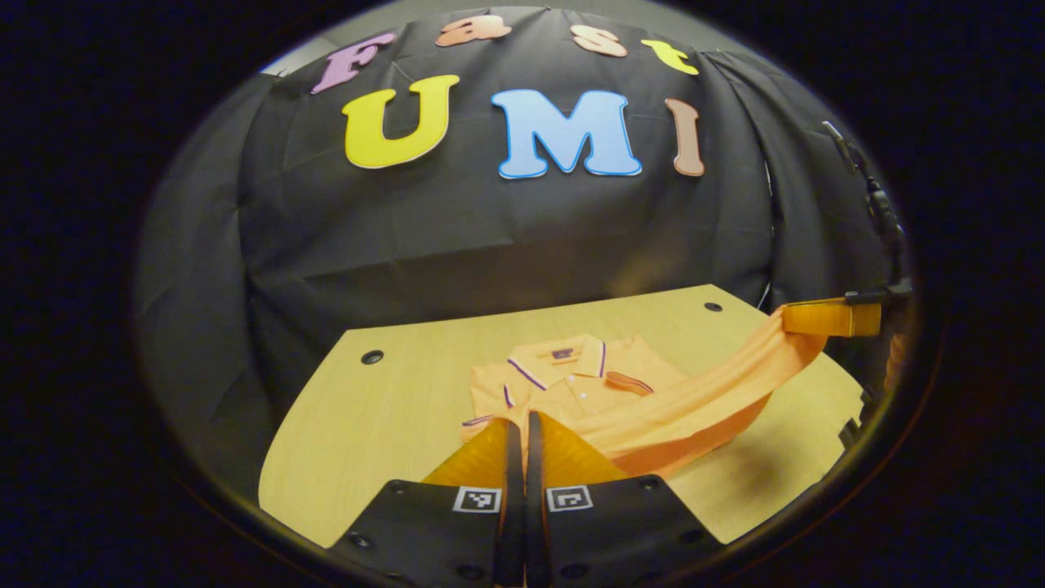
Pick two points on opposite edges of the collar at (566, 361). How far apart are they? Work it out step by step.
Real size ≈ 15.3 cm
Endpoints: (518, 370), (605, 354)
Size in pixels = √((605 - 518)² + (370 - 354)²) = 88 px
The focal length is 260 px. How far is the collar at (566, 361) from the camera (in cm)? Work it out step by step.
Depth = focal length · real size / size in pixels = 260 · 15.3 / 88 = 45.2 cm
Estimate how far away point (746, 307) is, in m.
0.53
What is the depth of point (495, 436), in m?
0.11
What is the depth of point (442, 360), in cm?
45.9
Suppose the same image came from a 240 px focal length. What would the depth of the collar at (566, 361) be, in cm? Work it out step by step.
Depth = focal length · real size / size in pixels = 240 · 15.3 / 88 = 41.7 cm
